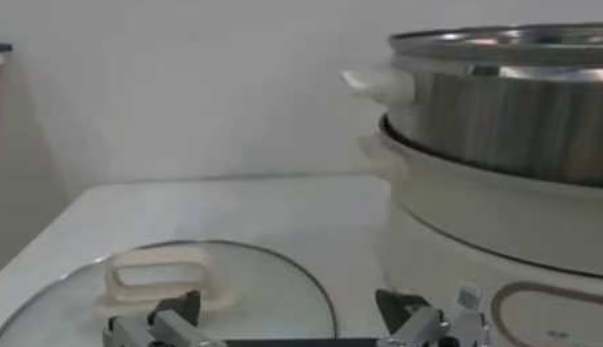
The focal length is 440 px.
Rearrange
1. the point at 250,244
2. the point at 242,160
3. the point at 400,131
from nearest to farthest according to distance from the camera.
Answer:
the point at 400,131
the point at 250,244
the point at 242,160

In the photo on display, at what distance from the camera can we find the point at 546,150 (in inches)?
9.96

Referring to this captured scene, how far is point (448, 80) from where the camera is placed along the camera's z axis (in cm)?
28.5

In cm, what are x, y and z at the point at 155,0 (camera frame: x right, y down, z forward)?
(-20.5, -24.0, 60.6)

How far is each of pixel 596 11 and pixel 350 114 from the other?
1.169 ft

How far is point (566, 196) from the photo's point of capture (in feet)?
0.839

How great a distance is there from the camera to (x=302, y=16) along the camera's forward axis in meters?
0.622

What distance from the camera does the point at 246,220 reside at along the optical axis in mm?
551

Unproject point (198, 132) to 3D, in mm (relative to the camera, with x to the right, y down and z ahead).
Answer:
(-161, -62, 671)

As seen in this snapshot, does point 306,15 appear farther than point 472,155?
Yes

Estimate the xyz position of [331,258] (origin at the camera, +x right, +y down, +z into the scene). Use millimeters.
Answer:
(31, 90, 466)

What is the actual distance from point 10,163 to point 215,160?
0.335 m

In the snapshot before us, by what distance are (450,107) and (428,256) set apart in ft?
0.374

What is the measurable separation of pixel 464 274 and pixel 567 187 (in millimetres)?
92

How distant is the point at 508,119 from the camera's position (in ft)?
0.857

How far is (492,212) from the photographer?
0.935 ft

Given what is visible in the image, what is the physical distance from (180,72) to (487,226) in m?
0.494

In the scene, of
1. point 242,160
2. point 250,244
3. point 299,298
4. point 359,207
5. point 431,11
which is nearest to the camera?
point 299,298

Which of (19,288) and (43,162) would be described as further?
(43,162)

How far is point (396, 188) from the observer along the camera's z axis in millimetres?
362

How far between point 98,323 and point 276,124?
0.397m

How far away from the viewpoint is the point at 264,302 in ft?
1.280
